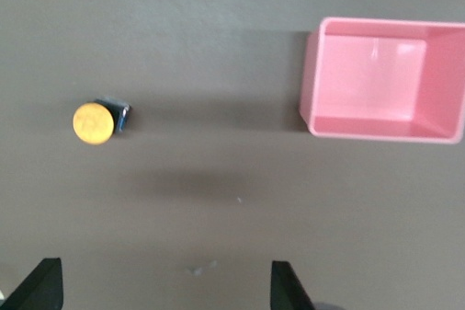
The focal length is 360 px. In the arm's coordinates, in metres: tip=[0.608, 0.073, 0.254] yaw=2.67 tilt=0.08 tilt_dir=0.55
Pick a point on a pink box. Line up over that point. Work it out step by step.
Pink box: pixel (384, 79)
Where the gripper would land: (191, 149)
Error right in the picture ≈ 0.217 m
Error up in the picture ≈ 0.080 m
Picture right, in the arm's axes = (cos(yaw), sin(yaw)) = (cos(2.67), sin(2.67)) = (-0.891, 0.454)
Picture up, in the arm's axes = (-sin(yaw), cos(yaw)) = (-0.454, -0.891)
Move = error right × picture right + error up × picture up = 0.217 × (-0.891, 0.454) + 0.080 × (-0.454, -0.891) = (-0.230, 0.027) m
Goal = tip + move = (0.608, 0.073) + (-0.230, 0.027) = (0.378, 0.100) m
Distance to move = √((-0.230)² + 0.027²) = 0.232 m
Lined up already (within 0.02 m)? 0.232 ≥ 0.02, so no
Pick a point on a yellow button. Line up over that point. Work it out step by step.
Yellow button: pixel (92, 120)
Where the gripper would land: (191, 149)
Error right in the picture ≈ -0.091 m
Error up in the picture ≈ 0.046 m
Picture right, in the arm's axes = (cos(yaw), sin(yaw)) = (cos(2.67), sin(2.67)) = (-0.891, 0.454)
Picture up, in the arm's axes = (-sin(yaw), cos(yaw)) = (-0.454, -0.891)
Move = error right × picture right + error up × picture up = -0.091 × (-0.891, 0.454) + 0.046 × (-0.454, -0.891) = (0.060, -0.082) m
Goal = tip + move = (0.608, 0.073) + (0.060, -0.082) = (0.668, -0.009) m
Distance to move = √(0.060² + (-0.082)²) = 0.102 m
Lined up already (within 0.02 m)? 0.102 ≥ 0.02, so no
